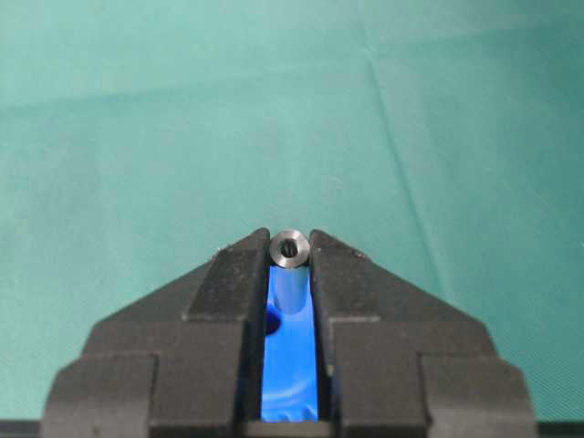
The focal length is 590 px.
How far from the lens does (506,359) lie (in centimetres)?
26.3

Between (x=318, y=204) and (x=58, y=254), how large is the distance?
0.13 meters

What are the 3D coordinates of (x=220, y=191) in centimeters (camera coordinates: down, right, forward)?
(-1.9, -3.5, 30.7)

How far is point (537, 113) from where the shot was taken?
1.070 ft

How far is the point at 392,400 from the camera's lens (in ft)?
0.26

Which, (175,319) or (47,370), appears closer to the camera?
(175,319)

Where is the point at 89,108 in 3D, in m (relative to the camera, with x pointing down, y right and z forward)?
(-0.067, -0.112, 0.333)

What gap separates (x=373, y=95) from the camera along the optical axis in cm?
33.4

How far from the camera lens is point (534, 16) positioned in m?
0.36

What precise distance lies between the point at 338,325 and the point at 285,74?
26.3 cm

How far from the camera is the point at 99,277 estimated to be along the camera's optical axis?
11.23 inches

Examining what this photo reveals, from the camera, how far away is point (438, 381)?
8.1 centimetres

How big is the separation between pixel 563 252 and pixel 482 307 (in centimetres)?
5.1

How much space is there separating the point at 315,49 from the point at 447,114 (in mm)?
87

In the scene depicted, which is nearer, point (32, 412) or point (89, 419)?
point (89, 419)

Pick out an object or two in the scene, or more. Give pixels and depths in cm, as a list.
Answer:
- gear (292, 365): 22.0 cm

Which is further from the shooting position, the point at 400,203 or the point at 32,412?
the point at 400,203

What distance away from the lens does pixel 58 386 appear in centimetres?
7.9
